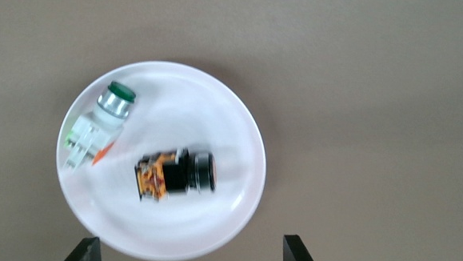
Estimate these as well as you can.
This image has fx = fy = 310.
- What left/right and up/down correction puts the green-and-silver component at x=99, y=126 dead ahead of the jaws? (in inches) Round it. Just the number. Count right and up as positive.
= -3, +2
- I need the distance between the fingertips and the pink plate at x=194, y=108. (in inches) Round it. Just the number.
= 5
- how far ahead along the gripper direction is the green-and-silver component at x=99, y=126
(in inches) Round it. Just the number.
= 4
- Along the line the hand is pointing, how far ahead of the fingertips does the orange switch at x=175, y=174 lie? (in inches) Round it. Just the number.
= 4
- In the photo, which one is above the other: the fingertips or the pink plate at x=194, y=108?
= the pink plate at x=194, y=108
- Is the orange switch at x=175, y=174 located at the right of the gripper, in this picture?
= nope
